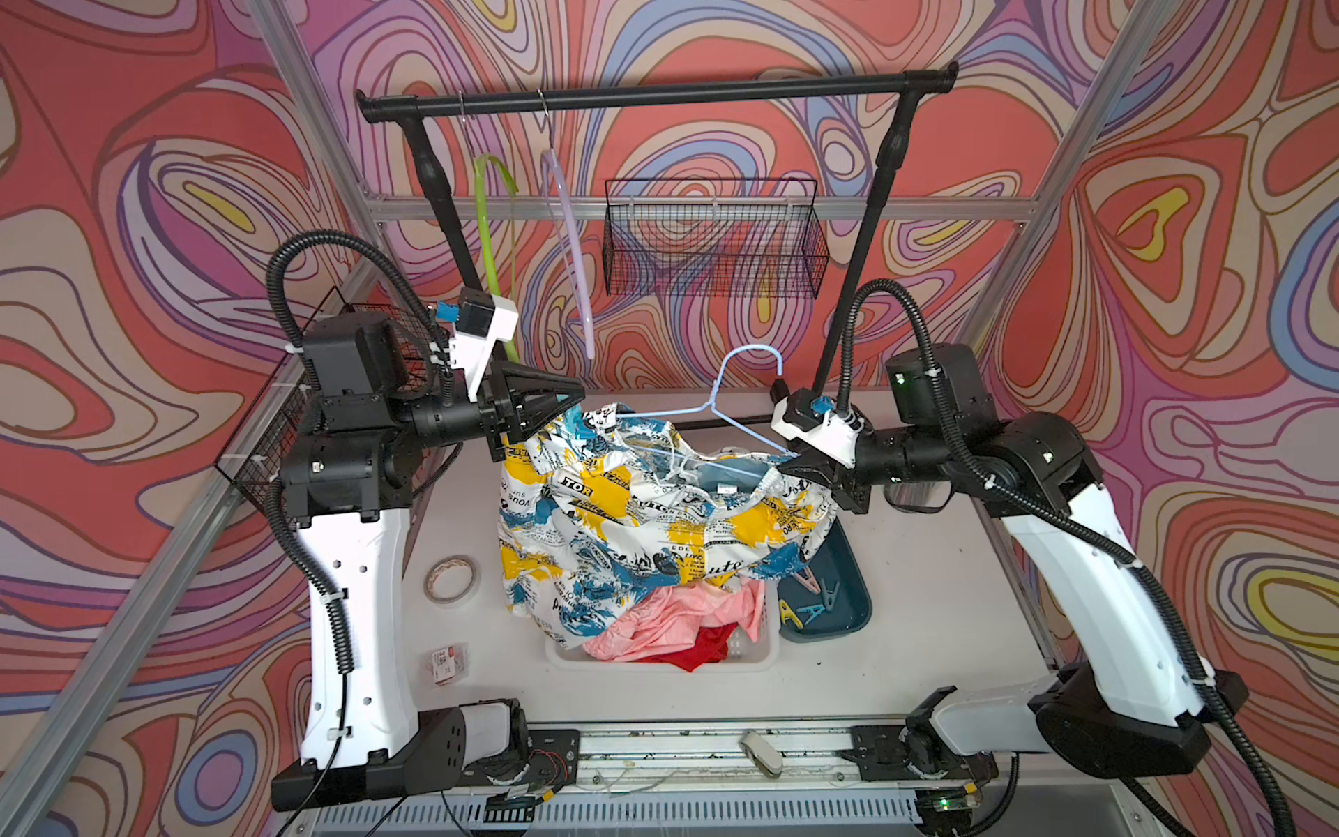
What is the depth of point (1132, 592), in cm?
38.5
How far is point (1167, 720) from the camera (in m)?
0.372
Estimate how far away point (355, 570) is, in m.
0.373
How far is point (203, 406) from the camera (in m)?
0.597
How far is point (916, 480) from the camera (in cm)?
48.7
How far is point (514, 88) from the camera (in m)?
0.788
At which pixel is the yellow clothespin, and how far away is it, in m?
(786, 613), 0.871 m
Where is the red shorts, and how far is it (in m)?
(712, 644), 0.774 m
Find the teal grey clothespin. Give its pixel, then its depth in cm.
(828, 596), 89.0 cm
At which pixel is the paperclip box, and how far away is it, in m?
(449, 661), 0.814 m
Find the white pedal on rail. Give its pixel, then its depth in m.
(768, 759), 0.718 m
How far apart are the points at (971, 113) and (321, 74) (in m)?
1.002
